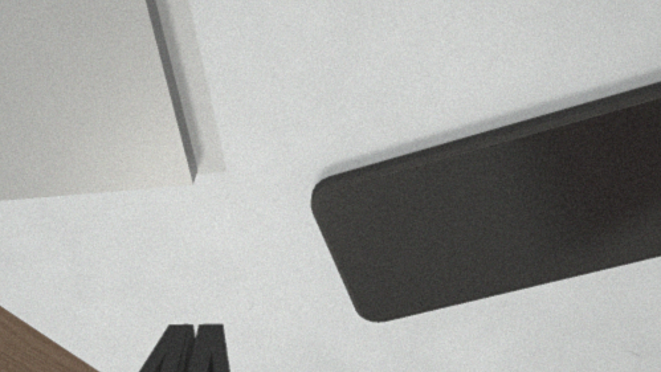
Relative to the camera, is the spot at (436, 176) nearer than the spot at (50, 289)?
yes
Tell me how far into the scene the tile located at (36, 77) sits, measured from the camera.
20.7 cm
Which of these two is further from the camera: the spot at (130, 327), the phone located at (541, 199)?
the spot at (130, 327)
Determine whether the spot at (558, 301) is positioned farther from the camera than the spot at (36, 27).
yes
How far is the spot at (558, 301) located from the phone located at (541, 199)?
5.9 cm
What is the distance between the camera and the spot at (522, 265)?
24.9 cm
